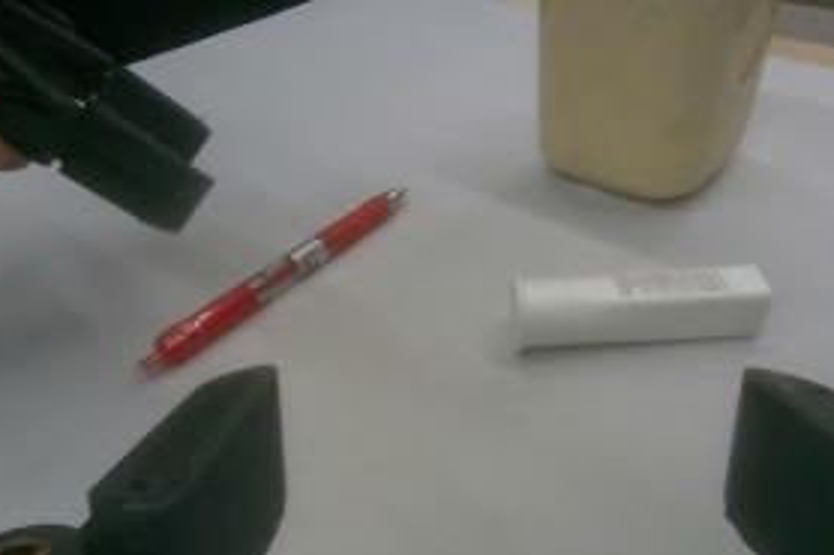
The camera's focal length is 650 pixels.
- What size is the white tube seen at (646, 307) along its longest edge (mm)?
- ~89 mm
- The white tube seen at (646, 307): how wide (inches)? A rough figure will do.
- ~1 in
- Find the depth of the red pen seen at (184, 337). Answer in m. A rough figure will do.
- ~0.25 m
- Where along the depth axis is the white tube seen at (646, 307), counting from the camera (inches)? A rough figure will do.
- ~9 in
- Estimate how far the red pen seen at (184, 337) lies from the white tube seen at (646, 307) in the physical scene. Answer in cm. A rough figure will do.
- ~17 cm
